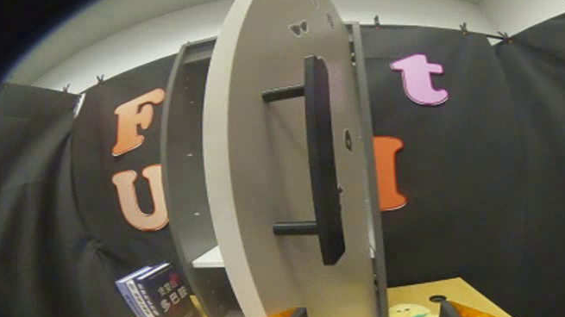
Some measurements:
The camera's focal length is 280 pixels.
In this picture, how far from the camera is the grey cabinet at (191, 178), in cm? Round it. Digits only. 64
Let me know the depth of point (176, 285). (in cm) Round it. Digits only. 73
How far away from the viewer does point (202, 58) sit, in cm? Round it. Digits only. 65
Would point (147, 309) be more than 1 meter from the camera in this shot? No
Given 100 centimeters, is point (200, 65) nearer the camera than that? Yes
